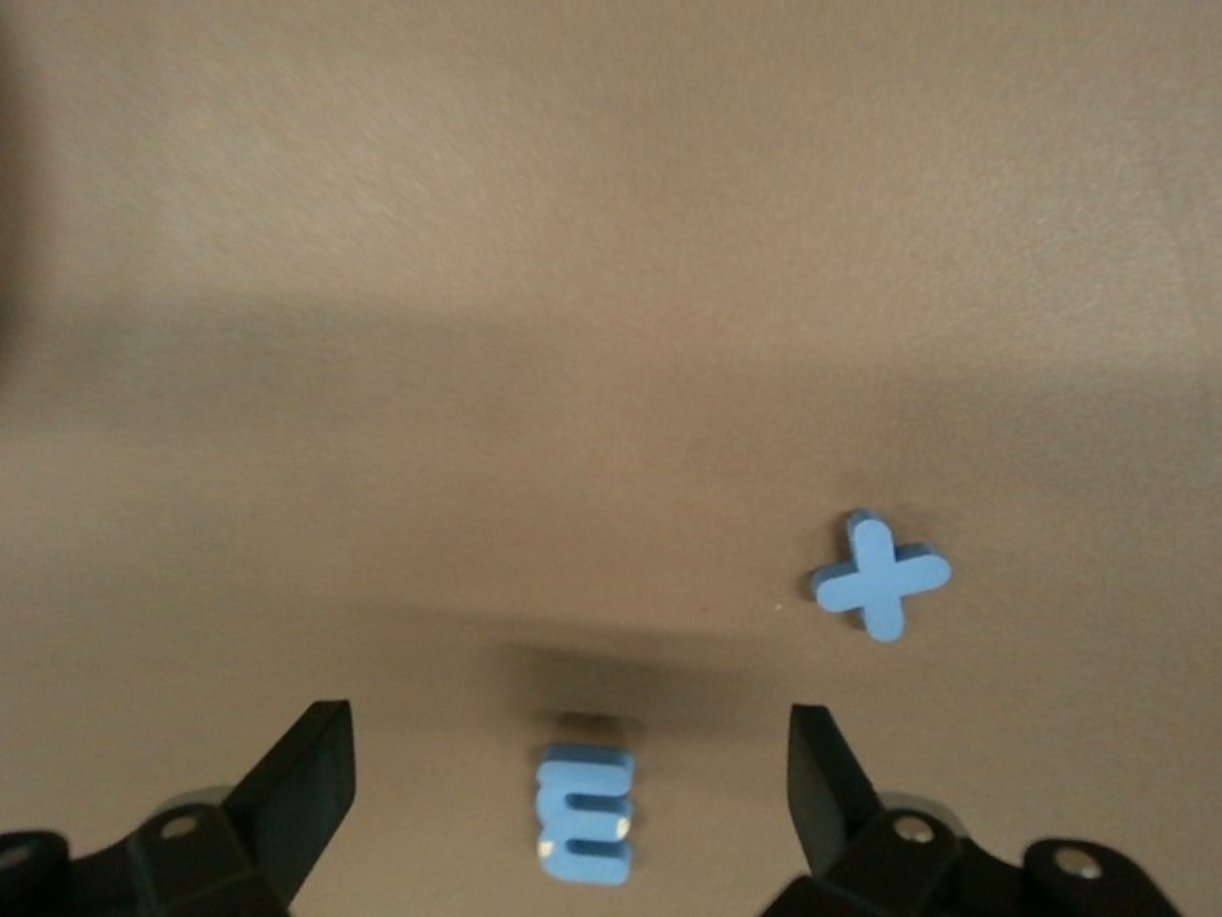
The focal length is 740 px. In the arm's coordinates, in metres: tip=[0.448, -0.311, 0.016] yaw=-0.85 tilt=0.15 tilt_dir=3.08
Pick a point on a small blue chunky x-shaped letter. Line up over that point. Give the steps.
Small blue chunky x-shaped letter: at (884, 572)
Where the gripper would land: (588, 687)
Gap right in the image ≈ 0.070 m
Gap up in the image ≈ 0.036 m
Image right, in the arm's axes = (cos(yaw), sin(yaw)) = (cos(-0.85), sin(-0.85)) = (0.660, -0.751)
Image up, in the arm's axes = (-sin(yaw), cos(yaw)) = (0.751, 0.660)
Move = gap right * image right + gap up * image up = 0.070 * (0.660, -0.751) + 0.036 * (0.751, 0.660) = (0.073, -0.029) m
Goal = tip + move = (0.448, -0.311) + (0.073, -0.029) = (0.521, -0.340) m
Length of the move = sqrt(0.073^2 + (-0.029)^2) = 0.079 m
Lined up before moving (within 0.02 m)? 0.079 >= 0.02, so no
